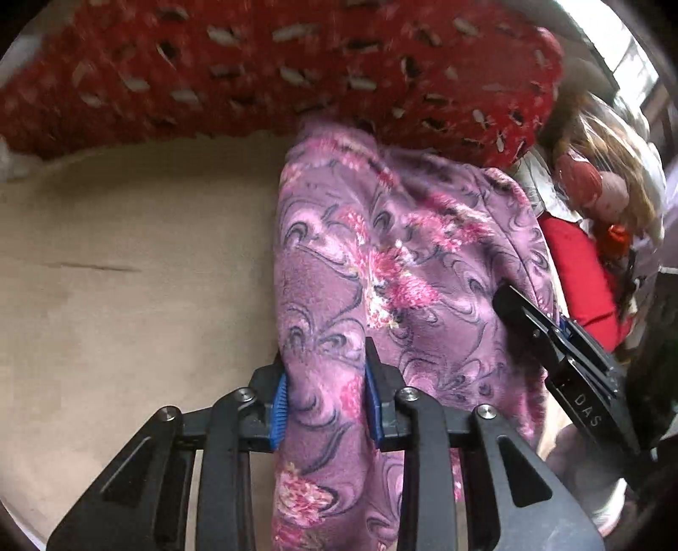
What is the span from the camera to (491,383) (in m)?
0.129

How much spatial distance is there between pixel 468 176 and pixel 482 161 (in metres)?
0.290

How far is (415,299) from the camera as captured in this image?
137 mm

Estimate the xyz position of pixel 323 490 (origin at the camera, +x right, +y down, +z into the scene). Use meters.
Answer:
(-0.001, 0.070, 0.066)

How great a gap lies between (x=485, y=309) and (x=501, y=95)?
1.143ft

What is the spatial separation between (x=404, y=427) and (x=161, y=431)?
0.230 ft

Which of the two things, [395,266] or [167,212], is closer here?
[395,266]

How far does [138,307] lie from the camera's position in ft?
0.560

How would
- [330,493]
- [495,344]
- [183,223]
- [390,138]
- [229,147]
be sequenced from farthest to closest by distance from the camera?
[390,138]
[229,147]
[183,223]
[495,344]
[330,493]

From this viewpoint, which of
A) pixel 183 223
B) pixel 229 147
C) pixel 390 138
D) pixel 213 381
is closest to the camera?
pixel 213 381

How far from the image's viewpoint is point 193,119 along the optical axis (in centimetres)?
27.0

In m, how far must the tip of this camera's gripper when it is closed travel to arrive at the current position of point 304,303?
0.044

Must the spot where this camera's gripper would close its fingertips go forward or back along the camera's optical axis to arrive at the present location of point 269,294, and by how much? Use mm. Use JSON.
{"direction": "forward", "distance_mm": 74}

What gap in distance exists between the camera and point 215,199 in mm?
237

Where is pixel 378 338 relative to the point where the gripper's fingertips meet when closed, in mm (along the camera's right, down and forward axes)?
(27, -4, 3)

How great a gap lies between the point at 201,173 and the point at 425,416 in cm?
29.8

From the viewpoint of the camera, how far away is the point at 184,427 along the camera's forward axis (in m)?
0.061

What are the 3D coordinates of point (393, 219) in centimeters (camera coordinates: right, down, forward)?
(4.0, -3.6, 15.4)

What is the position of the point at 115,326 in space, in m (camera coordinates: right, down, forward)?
(-0.173, 0.039, 0.159)

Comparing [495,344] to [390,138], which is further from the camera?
[390,138]

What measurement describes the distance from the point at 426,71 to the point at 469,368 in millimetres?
335

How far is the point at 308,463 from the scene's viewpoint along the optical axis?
71 millimetres

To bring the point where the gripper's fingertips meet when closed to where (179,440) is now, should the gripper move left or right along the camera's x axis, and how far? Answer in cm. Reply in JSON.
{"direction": "left", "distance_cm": 4.3}

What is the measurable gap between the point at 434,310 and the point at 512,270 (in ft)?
0.228

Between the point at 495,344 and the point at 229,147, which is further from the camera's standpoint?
the point at 229,147

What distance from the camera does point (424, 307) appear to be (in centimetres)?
13.4

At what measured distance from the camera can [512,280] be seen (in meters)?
0.142
